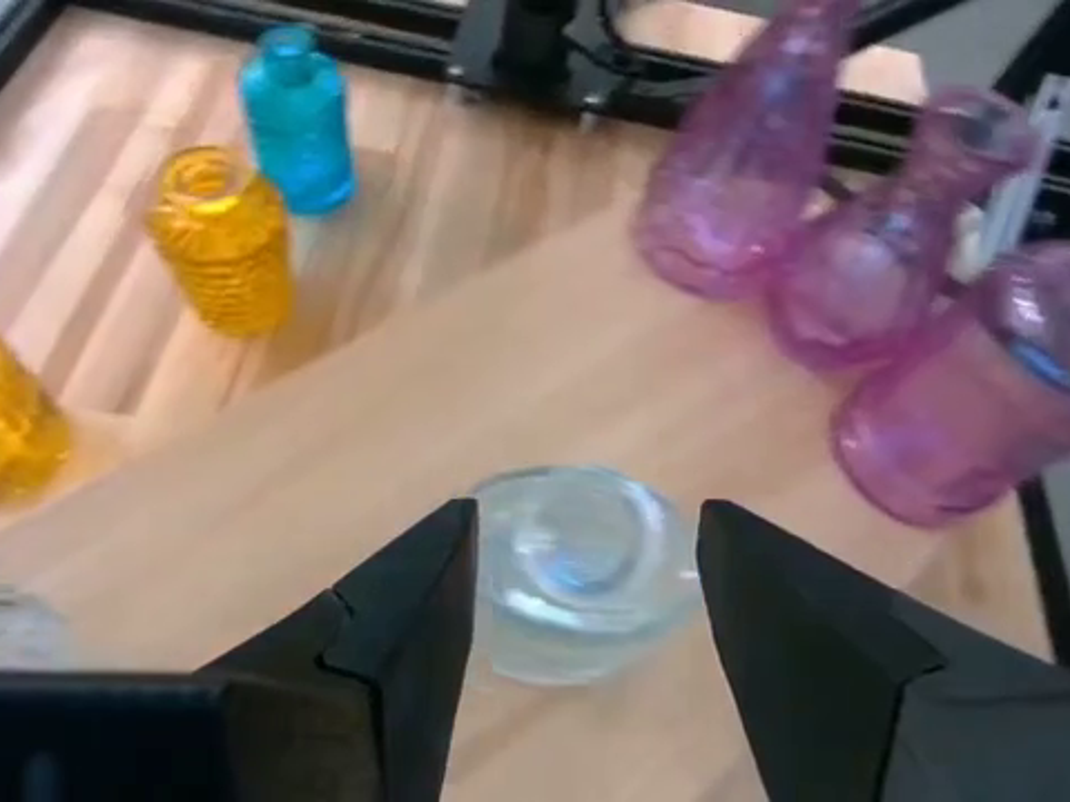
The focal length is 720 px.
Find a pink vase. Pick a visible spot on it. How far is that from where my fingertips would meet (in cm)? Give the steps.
Where the fingertips would meet: at (599, 532), depth: about 11.0 cm
Pink vase: at (738, 170), depth: about 27.6 cm
Ahead = object depth - fingertip depth = 27.6 - 11.0 = 16.6 cm
Right of the fingertips: about 6.9 cm
Down from the fingertips: about -11.0 cm
Distance = sqrt(ahead^2 + right^2 + down^2) = sqrt(16.6^2 + 6.9^2 + (-11.0)^2) = 21.1 cm
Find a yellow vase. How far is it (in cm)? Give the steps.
Pixel: (219, 226)
Opposite edges: (183, 150), (271, 328)
Apparent span = sqrt((271 - 183)^2 + (328 - 150)^2) = 199 px
True span: about 10.9 cm
Depth = focal length * true span / apparent span = 720 * 10.9 / 199 = 39.4 cm
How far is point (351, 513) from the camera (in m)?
0.244
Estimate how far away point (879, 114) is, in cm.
61.0
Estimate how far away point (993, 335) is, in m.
0.213
